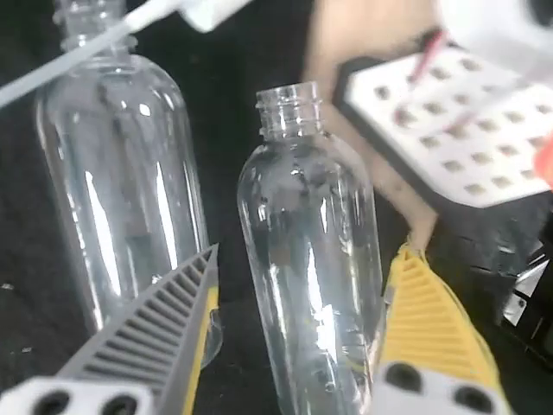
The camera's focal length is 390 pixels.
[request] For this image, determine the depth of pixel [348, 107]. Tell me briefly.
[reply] The z-distance from the camera to pixel [348, 107] is 0.145 m.
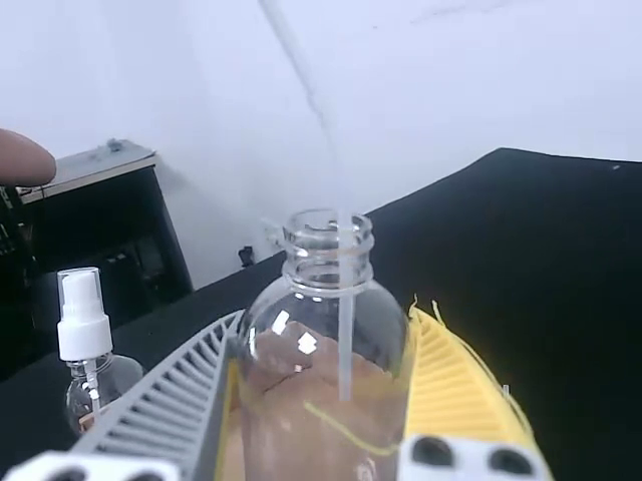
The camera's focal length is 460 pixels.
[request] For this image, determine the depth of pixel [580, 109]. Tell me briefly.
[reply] The z-distance from the camera to pixel [580, 109] is 0.669 m.
